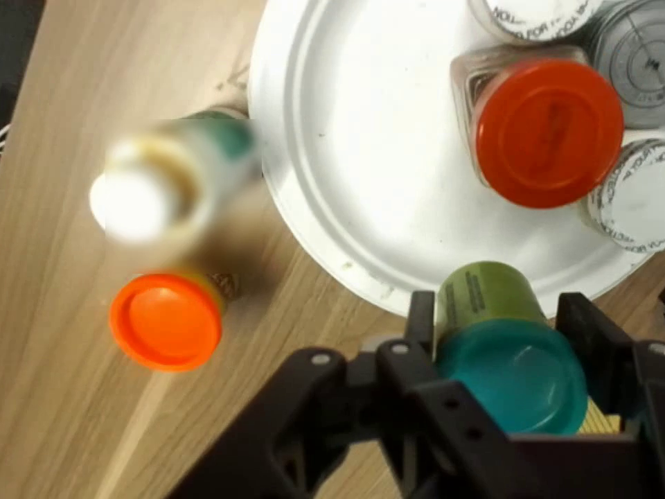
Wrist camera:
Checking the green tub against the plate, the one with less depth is the green tub.
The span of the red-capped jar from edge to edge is 1.7 in.
